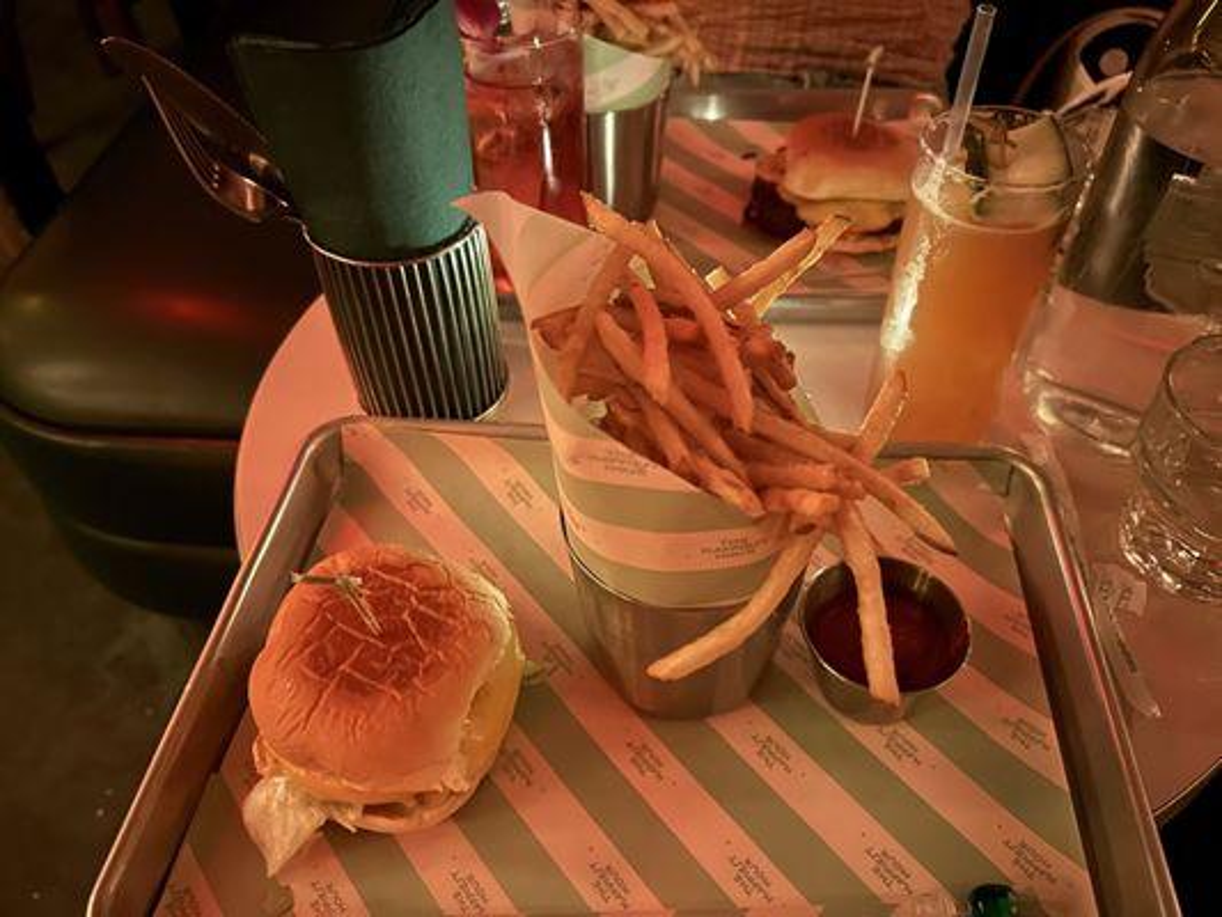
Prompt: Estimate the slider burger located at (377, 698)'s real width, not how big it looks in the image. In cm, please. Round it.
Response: 9 centimeters

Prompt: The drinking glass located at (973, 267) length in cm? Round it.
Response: 14 centimeters

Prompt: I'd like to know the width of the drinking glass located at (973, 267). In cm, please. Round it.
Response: 6 centimeters

